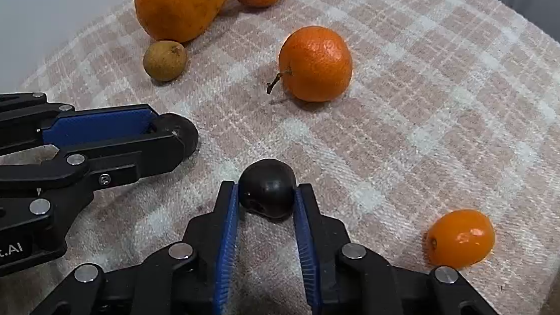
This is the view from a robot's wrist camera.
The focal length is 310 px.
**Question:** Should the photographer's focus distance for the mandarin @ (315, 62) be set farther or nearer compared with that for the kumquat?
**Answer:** farther

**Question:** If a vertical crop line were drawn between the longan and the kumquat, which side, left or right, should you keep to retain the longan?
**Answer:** left

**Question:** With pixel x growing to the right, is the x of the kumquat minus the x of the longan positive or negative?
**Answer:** positive

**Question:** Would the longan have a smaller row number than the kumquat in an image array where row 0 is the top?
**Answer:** yes

